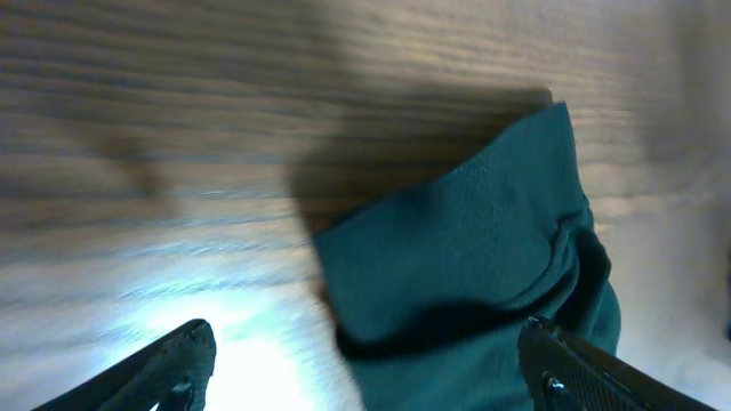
Guess how far pixel <352, 346> is from the lens. In cm, please. Just the number.
16.6
Is pixel <290, 193> farther from the camera than pixel <619, 162>?
Nope
Am I right that pixel <120, 115> is closer to the camera than pixel <626, 251>, or not?
Yep
Where along the depth axis is pixel <171, 271>, counting from the camera (cm)? Just the number.
12.9
Report the depth value at pixel <286, 240>. In cm, please. Just the number.
15.0
If you stretched a string from pixel <286, 240> straight to pixel <619, 162>, how long would it be (cm)? Just the number.
26.5
